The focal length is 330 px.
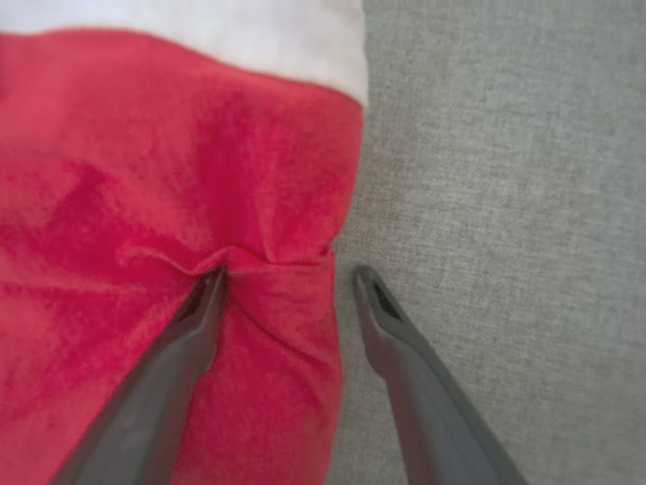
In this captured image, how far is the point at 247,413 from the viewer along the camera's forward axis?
92 mm

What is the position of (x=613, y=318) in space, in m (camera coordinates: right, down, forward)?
(0.080, 0.021, 0.093)

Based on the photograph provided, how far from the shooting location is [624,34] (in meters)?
0.10

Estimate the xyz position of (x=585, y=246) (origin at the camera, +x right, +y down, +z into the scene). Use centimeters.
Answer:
(7.2, 0.1, 9.4)

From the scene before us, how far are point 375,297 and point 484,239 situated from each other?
0.115ft

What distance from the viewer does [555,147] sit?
0.10 m

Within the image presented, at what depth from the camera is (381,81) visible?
0.10 metres

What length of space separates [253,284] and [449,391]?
59 mm

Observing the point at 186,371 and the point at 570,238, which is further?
the point at 570,238

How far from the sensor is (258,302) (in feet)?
0.32

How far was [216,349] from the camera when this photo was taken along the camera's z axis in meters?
0.10

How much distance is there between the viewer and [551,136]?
97mm

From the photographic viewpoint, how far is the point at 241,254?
0.328 ft

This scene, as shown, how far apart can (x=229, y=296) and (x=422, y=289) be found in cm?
5.8

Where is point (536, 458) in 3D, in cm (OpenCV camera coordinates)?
(6.2, 6.2, 9.2)

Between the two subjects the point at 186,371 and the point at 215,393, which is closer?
the point at 186,371

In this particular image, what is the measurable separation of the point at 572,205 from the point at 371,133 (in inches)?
2.33

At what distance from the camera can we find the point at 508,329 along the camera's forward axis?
0.09 metres

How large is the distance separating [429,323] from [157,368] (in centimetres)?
7.2

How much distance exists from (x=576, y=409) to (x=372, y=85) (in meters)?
0.11
